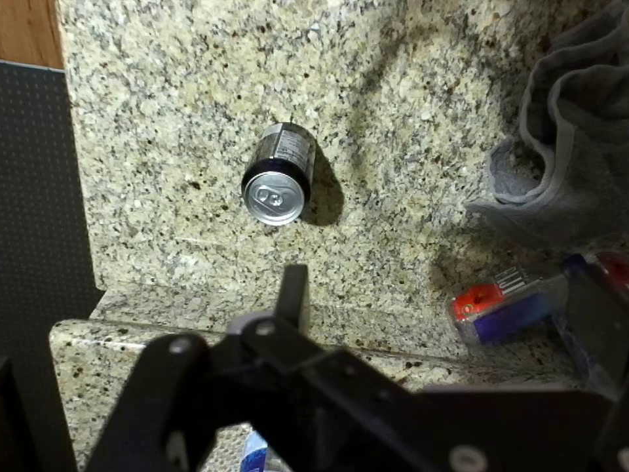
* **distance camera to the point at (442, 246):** 60.0 cm
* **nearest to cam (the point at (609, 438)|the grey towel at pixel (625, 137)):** the point at (609, 438)
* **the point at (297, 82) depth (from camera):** 50.0 cm
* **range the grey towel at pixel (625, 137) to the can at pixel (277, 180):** 33.6 cm
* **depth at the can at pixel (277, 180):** 42.9 cm
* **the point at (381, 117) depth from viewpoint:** 51.5 cm
